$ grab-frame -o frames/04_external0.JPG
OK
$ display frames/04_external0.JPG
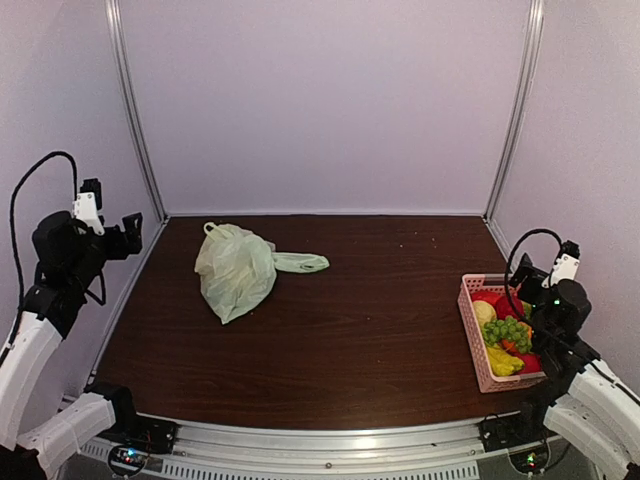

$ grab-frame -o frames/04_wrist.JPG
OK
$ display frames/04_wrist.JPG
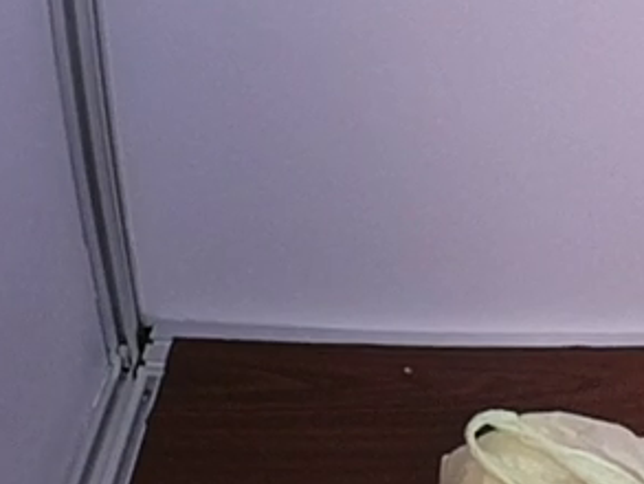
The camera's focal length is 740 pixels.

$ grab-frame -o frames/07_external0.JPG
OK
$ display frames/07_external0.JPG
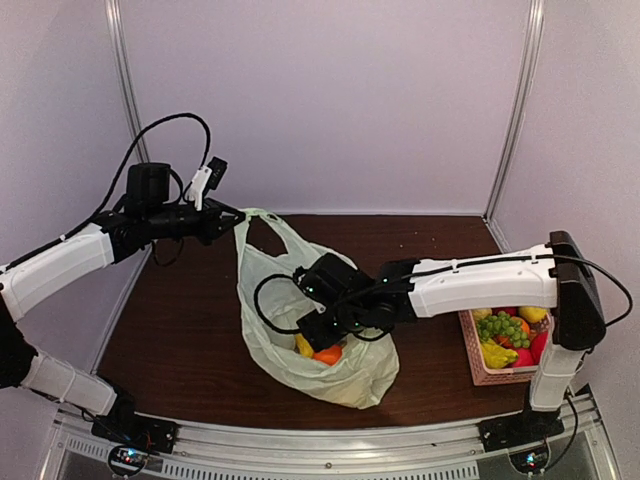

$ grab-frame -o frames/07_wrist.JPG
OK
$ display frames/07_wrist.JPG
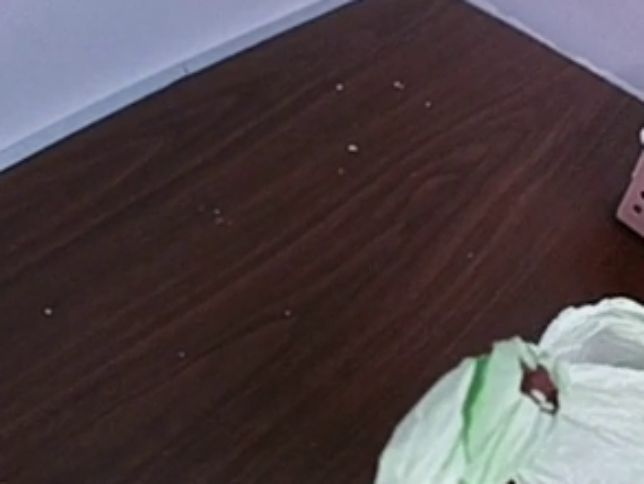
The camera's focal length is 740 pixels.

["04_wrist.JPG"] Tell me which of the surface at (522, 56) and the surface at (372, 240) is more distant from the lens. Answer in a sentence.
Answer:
The surface at (372, 240) is deeper.
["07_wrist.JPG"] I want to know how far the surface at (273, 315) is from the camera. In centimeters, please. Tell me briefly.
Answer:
Somewhere near 47.3 centimeters.
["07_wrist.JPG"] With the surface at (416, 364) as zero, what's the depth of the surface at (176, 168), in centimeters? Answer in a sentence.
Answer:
That's about 8.9 centimeters.
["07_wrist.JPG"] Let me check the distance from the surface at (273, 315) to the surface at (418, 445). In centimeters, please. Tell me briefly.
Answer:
roughly 37.4 centimeters
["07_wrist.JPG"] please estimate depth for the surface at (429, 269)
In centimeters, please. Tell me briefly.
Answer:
Close to 52.2 centimeters.
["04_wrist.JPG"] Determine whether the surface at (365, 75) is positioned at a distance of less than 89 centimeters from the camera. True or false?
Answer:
True
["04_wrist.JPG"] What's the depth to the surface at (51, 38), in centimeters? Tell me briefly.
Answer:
Looks like 49.8 centimeters.
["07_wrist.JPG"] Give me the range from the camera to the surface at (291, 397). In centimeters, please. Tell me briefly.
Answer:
43.4 centimeters from the camera.
